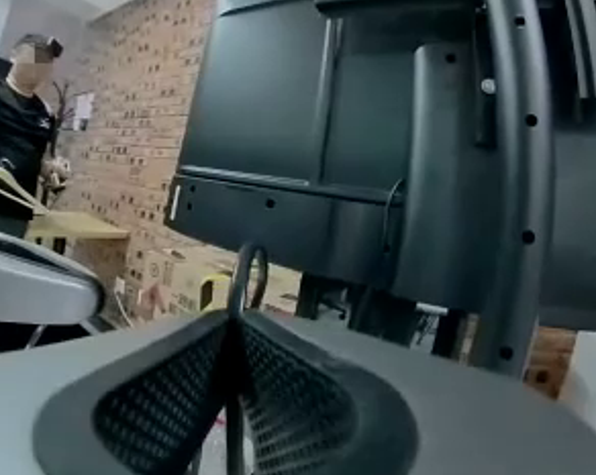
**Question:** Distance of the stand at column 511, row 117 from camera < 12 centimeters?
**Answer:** no

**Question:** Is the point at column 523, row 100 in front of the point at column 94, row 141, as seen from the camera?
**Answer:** yes

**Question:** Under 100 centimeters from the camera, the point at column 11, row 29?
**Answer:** no

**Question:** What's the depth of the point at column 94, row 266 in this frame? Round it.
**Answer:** Roughly 177 centimeters from the viewpoint.

